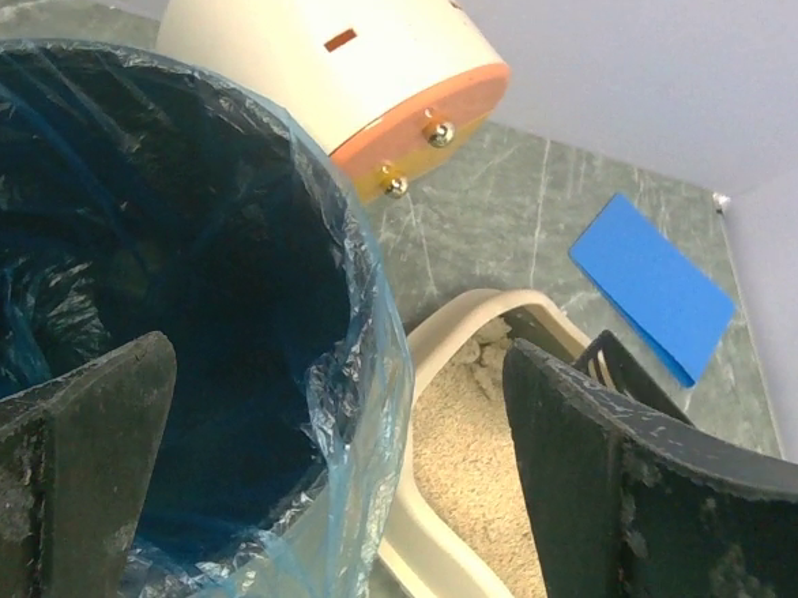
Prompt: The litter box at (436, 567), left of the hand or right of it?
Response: Right, as far as I can tell.

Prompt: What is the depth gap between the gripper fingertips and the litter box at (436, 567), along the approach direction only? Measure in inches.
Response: Something like 1.1 inches.

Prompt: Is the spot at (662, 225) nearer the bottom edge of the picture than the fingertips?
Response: No.

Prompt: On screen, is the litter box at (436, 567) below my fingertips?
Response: Yes.

